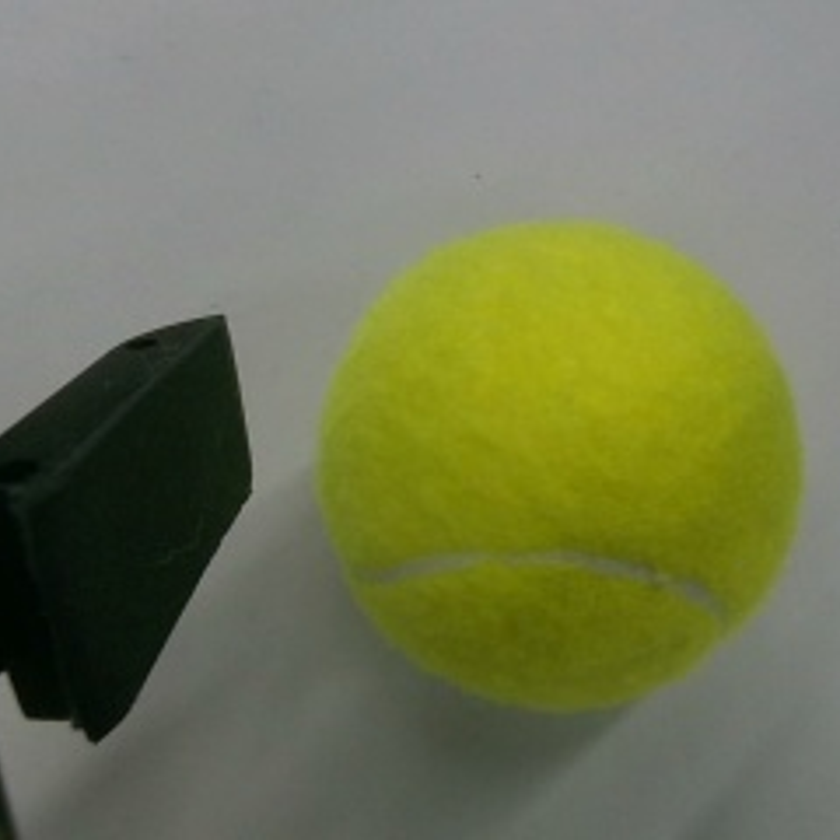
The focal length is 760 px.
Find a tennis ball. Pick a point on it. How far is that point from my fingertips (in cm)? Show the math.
Where the fingertips would meet: pixel (565, 387), depth ≈ 10.8 cm
Tennis ball: pixel (561, 463), depth ≈ 7.7 cm
Ahead = object depth - fingertip depth = 7.7 - 10.8 = -3.1 cm
Right of the fingertips ≈ -0.2 cm
Down from the fingertips ≈ 0.9 cm
Straight-line distance = sqrt(ahead^2 + right^2 + down^2) = sqrt((-3.1)^2 + (-0.2)^2 + 0.9^2) = 3.2 cm
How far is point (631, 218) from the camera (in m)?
0.160
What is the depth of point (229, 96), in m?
0.150
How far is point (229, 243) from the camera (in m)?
0.141
